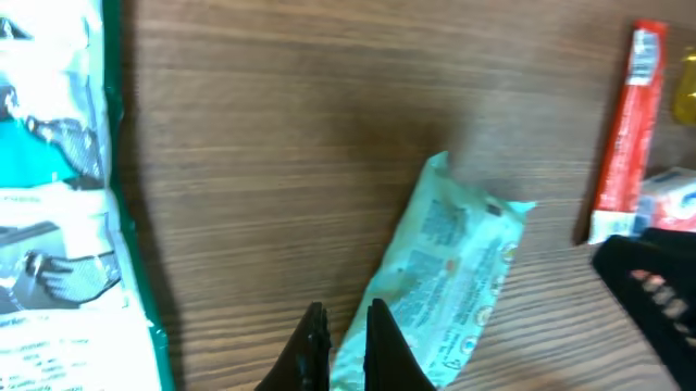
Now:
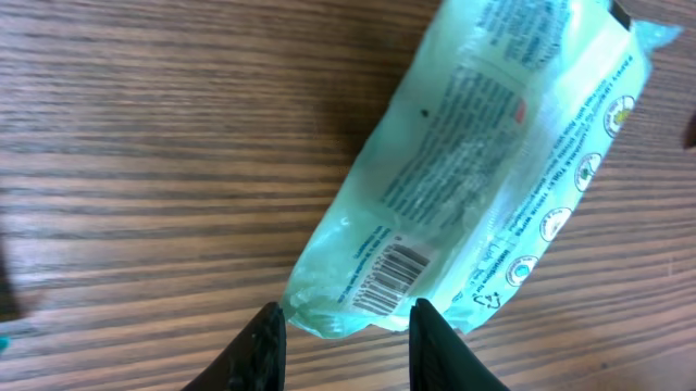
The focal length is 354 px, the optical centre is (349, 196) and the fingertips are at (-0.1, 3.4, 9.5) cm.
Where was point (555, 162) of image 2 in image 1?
[476, 283]
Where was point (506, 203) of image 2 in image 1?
[451, 309]
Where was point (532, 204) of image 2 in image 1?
[467, 307]
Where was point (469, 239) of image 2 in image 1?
[433, 332]
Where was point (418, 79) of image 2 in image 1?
[394, 257]
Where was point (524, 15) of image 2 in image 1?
[442, 225]
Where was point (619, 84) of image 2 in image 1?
[505, 237]
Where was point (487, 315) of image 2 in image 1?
[454, 374]
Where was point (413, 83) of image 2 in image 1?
[392, 259]
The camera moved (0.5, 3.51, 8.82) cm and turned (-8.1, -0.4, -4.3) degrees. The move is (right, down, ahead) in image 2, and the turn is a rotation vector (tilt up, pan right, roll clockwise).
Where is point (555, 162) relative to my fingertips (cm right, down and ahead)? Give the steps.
In image 1: (476, 283)
Lens distortion: small
Corrected for the turn = (476, 283) rotated by (8.1, 0.4, 4.3) degrees = (471, 241)
Parallax in x = 471 - 555 = -84 px
Pixels from centre = 471 - 349 = 122 px
Depth = (focal length * move right - pixels from centre * move ahead) / parallax = (354 * 0.5 - 122 * 8.82) / (-84) = (177 - 1076.04) / (-84) = -899.04 / (-84) = 10.7 cm
Right of the camera = (x - centre x) * depth / focal length = (555 - 349) * 10.7 / 354 = 6.2 cm
Down from the camera = (y - centre y) * depth / focal length = (162 - 196) * 10.7 / 354 = -1.0 cm
Offset = (right, down, depth) - fingertips = (6.2, -1.0, 10.7) - (-0.1, 3.4, 9.5) = (6.3, -4.4, 1.2) cm
Is that point where the fingertips would close? no
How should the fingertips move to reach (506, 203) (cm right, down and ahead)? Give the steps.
In image 1: (451, 309)
Lens distortion: small
Corrected for the turn = (451, 309) rotated by (8.1, 0.4, 4.3) degrees = (443, 263)
Parallax in x = 443 - 506 = -63 px
Pixels from centre = 443 - 349 = 94 px
Depth = (focal length * move right - pixels from centre * move ahead) / parallax = (354 * 0.5 - 94 * 8.82) / (-63) = (177 - 829.08) / (-63) = -652.08 / (-63) = 10.4 cm
Right of the camera = (x - centre x) * depth / focal length = (506 - 349) * 10.4 / 354 = 4.6 cm
Down from the camera = (y - centre y) * depth / focal length = (203 - 196) * 10.4 / 354 = 0.2 cm
Offset = (right, down, depth) - fingertips = (4.6, 0.2, 10.4) - (-0.1, 3.4, 9.5) = (4.7, -3.2, 0.9) cm
Is that point where the fingertips would close? no
